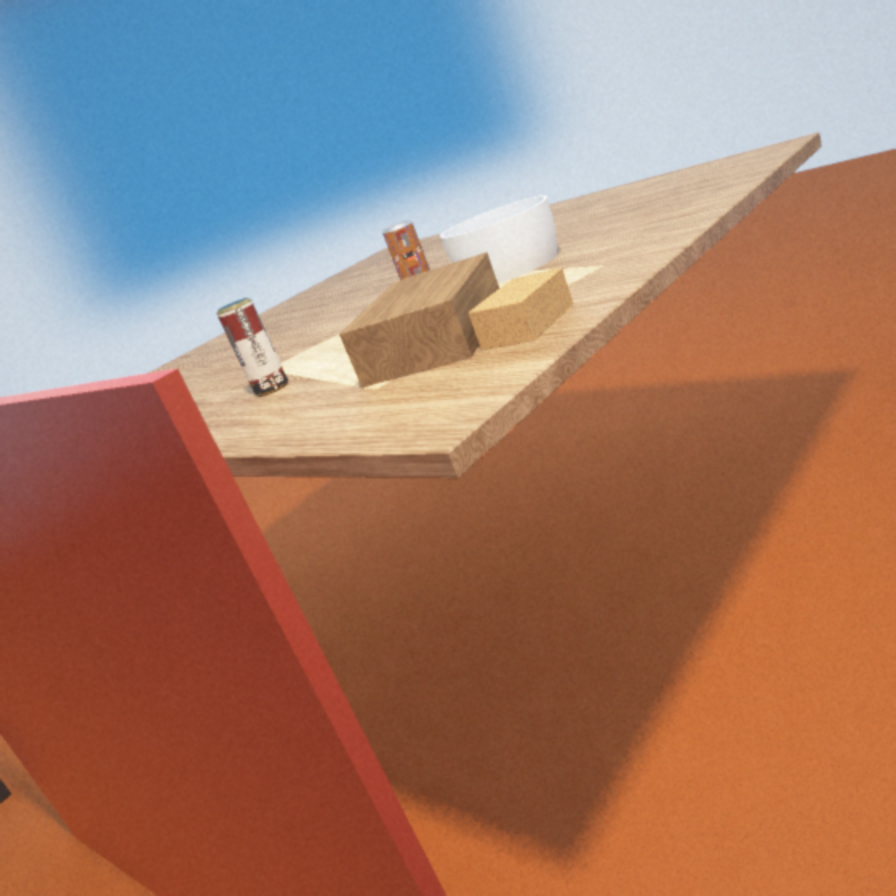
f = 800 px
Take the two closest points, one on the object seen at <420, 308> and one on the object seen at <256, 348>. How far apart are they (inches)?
6.5

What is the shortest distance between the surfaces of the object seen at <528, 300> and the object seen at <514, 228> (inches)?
9.2

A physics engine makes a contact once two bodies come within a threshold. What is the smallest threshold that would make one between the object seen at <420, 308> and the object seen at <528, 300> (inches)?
0.3

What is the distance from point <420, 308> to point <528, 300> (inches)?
5.0

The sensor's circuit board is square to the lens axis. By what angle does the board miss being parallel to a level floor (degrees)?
69

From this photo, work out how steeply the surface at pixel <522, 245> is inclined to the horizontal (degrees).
84

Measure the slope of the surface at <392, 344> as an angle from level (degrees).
90

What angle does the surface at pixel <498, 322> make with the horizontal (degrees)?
90

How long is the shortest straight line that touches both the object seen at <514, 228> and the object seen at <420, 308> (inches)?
4.6

